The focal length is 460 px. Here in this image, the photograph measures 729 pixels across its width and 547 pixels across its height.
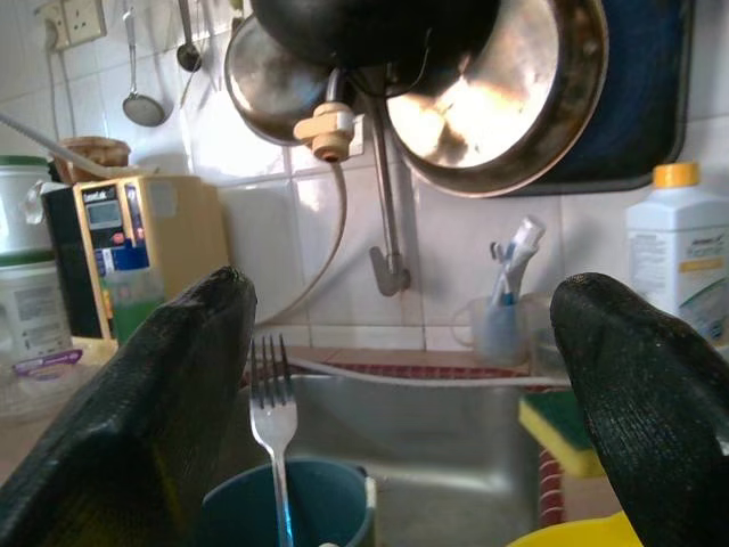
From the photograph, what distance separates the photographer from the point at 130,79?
0.811 metres

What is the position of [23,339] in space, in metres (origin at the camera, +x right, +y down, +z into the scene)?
(-0.561, 0.125, 0.738)

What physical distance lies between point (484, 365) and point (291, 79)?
43.8 centimetres

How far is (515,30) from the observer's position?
48.5cm

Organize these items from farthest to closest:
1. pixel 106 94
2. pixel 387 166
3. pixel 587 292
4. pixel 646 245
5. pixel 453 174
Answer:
pixel 106 94
pixel 387 166
pixel 453 174
pixel 646 245
pixel 587 292

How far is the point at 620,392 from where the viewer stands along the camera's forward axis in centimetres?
7.4

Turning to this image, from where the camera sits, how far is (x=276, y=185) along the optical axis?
2.417 feet

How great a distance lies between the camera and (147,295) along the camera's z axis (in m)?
0.537

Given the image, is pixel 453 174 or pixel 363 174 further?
pixel 363 174

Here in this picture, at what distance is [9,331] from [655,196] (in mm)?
947

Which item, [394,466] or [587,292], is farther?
[394,466]

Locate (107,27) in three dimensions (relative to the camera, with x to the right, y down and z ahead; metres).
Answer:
(-0.462, -0.419, 0.810)

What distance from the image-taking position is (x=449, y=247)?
0.645 metres

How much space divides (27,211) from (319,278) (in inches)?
19.23

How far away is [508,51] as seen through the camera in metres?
0.493

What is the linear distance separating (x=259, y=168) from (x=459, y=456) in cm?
52.5

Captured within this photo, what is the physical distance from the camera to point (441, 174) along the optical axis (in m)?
0.584

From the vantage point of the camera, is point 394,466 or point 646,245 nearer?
point 646,245

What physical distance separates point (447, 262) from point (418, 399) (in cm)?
19.3

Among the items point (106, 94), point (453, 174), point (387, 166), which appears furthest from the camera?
point (106, 94)

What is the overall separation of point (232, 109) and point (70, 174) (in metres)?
0.279

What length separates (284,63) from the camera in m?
0.564

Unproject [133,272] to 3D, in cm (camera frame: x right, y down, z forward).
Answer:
(-27.5, 1.2, 53.7)
